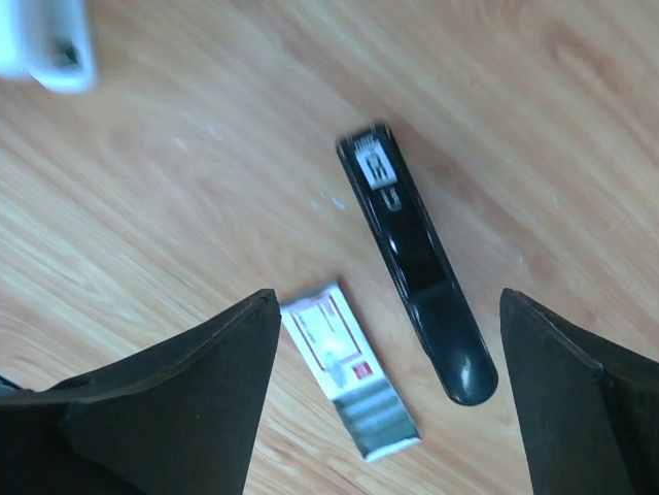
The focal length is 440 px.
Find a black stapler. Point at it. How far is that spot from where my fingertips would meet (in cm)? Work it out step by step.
Where the fingertips would meet: pixel (371, 298), depth ≈ 14.9 cm
Black stapler: pixel (449, 335), depth ≈ 21.0 cm
Forward = object depth - fingertip depth = 21.0 - 14.9 = 6.1 cm
Right of the fingertips ≈ 3.5 cm
Down from the fingertips ≈ 2.5 cm
Distance = √(forward² + right² + down²) = √(6.1² + 3.5² + 2.5²) = 7.5 cm
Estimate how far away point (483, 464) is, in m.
0.307
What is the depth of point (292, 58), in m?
0.234
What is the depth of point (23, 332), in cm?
25.9
